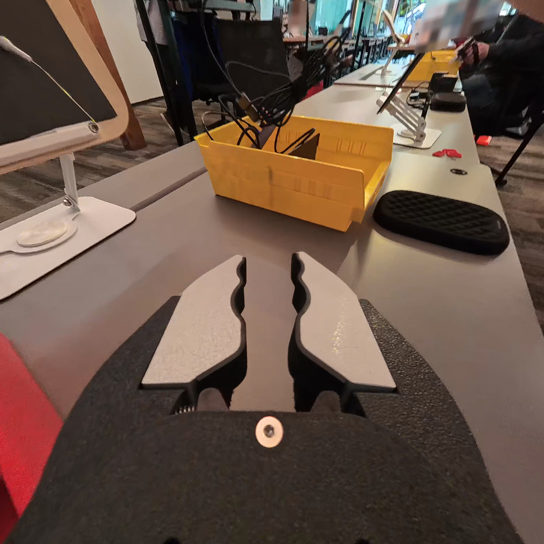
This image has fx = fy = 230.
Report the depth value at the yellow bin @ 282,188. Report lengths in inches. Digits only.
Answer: 14.1
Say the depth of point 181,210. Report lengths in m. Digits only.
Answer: 0.413
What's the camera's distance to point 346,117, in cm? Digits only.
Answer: 97.4
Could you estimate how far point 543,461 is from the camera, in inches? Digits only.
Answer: 6.6
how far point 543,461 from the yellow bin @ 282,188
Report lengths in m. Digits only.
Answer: 0.377
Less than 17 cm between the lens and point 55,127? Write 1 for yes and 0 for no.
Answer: 0
